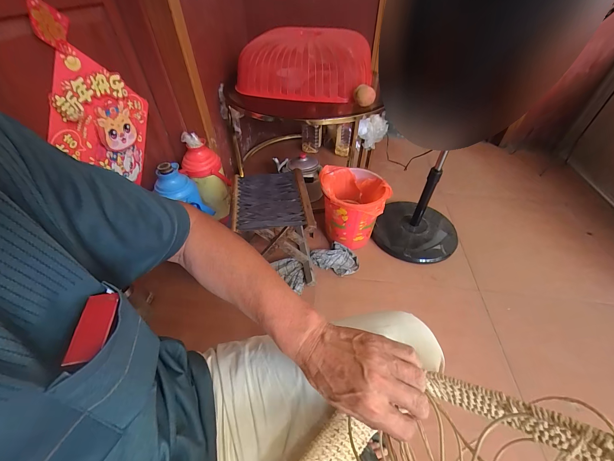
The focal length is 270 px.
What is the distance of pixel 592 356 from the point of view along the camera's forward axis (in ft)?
2.62

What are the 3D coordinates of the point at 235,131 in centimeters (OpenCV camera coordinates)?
(-34.2, -47.2, 127.3)

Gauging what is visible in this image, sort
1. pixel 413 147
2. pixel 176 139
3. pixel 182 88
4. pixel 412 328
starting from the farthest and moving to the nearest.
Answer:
pixel 413 147, pixel 176 139, pixel 182 88, pixel 412 328

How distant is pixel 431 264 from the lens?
1040mm

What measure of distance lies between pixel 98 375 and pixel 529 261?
142.5 cm

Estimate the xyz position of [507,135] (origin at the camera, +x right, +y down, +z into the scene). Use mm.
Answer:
(1271, -603, 1693)

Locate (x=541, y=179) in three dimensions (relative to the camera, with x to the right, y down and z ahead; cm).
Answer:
(133.8, -29.2, 151.8)

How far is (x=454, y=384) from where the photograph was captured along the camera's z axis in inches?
11.95

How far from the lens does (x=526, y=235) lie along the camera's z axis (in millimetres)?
1216

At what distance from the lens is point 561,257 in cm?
112.8

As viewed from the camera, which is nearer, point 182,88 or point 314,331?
point 314,331

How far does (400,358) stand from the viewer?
0.29 metres

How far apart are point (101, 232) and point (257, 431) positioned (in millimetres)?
312

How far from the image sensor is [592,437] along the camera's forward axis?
22.0cm

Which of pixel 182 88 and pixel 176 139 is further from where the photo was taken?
pixel 176 139

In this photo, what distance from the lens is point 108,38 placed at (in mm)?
711

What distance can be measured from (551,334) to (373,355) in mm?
937

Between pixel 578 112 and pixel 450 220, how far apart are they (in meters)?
1.13

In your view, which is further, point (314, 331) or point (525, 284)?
point (525, 284)

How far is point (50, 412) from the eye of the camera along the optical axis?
167 mm

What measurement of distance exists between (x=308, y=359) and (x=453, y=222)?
3.800 ft

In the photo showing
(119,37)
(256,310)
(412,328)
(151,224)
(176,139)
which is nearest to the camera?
(151,224)

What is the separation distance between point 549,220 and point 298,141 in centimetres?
136.7
